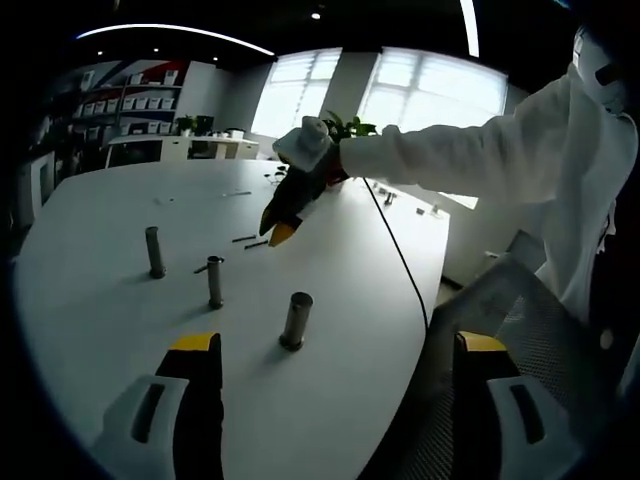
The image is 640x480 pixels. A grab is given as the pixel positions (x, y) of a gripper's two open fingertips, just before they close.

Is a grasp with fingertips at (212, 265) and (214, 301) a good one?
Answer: Yes

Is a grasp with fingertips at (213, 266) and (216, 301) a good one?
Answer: Yes

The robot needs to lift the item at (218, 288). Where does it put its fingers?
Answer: [[187, 282], [237, 282]]

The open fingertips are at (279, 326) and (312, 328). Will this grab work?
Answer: Yes

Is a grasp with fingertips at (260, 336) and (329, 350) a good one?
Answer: No

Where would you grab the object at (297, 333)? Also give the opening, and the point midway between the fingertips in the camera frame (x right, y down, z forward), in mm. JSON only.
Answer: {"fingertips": [[263, 317], [326, 327]], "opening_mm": 62, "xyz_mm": [-36, 75, 189]}

